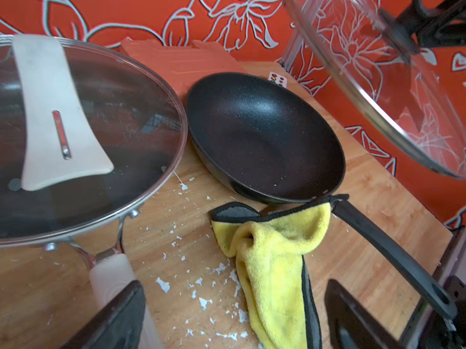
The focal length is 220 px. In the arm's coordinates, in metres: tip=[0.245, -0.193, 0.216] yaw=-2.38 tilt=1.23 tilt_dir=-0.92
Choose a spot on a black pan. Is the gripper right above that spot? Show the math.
Black pan: pixel (261, 132)
Spot straight below the gripper: (176, 342)
Gap right in the image ≈ 0.128 m
Gap up in the image ≈ 0.371 m
Image right, in the arm's axes = (cos(yaw), sin(yaw)) = (cos(-2.38), sin(-2.38)) = (-0.724, -0.690)
Image up, in the arm's axes = (-sin(yaw), cos(yaw)) = (0.690, -0.724)
Move = gap right × image right + gap up × image up = 0.128 × (-0.724, -0.690) + 0.371 × (0.690, -0.724) = (0.163, -0.357) m
Target = tip + move = (0.245, -0.193) + (0.163, -0.357) = (0.408, -0.550) m
Distance to move = √(0.163² + (-0.357)²) = 0.392 m
Lined up (within 0.02 m)? 0.392 ≥ 0.02, so no
